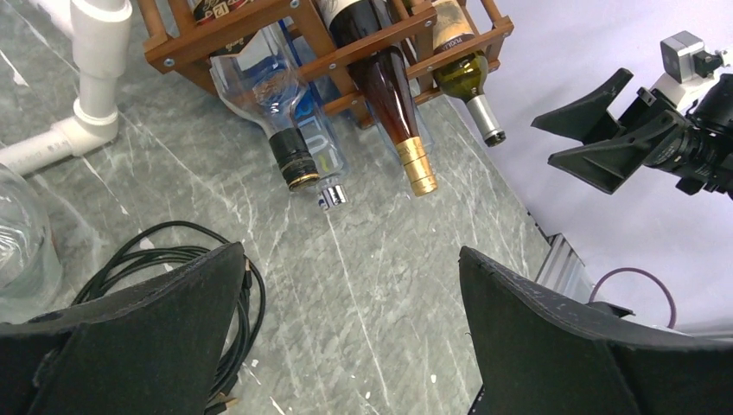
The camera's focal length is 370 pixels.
Pushing the wine bottle seen at (354, 17) to the wine rack seen at (179, 52) moves it, in depth from the camera, closer
Horizontal move in the image needed to bring the wine rack seen at (179, 52) to the wine bottle seen at (354, 17): right.
